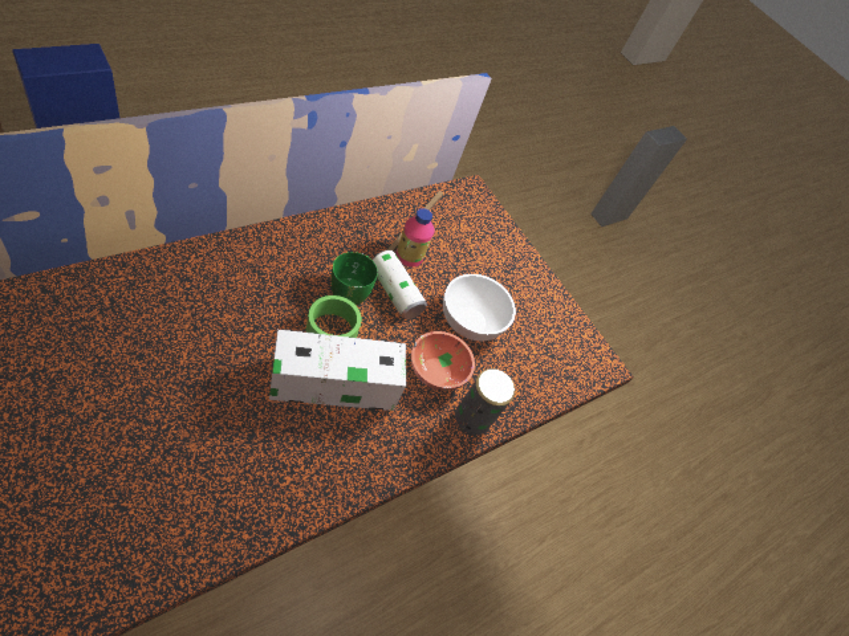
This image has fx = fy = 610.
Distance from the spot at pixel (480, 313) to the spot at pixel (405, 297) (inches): 6.7 inches
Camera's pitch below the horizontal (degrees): 52 deg
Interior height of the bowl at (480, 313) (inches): 2.3 inches
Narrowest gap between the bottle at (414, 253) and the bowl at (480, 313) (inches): 3.5 inches
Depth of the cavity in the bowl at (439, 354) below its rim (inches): 1.7 inches
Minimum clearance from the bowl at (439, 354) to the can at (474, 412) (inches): 0.6 inches
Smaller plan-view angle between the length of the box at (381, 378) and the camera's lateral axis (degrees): 2 deg
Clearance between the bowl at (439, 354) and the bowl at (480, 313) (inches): 0.7 inches
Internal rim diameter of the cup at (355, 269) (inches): 3.1 inches
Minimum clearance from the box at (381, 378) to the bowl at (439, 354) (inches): 0.8 inches
